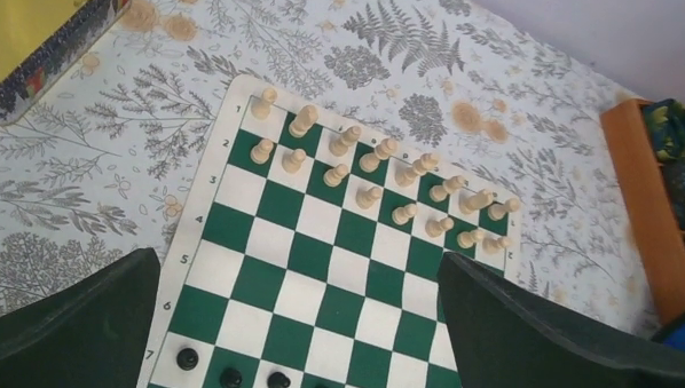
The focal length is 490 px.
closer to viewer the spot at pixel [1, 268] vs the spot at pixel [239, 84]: The spot at pixel [1, 268]
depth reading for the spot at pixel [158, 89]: 41.5 centimetres
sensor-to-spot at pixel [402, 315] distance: 43.7 centimetres
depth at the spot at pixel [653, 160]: 60.2 centimetres
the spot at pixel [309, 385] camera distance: 38.3 centimetres
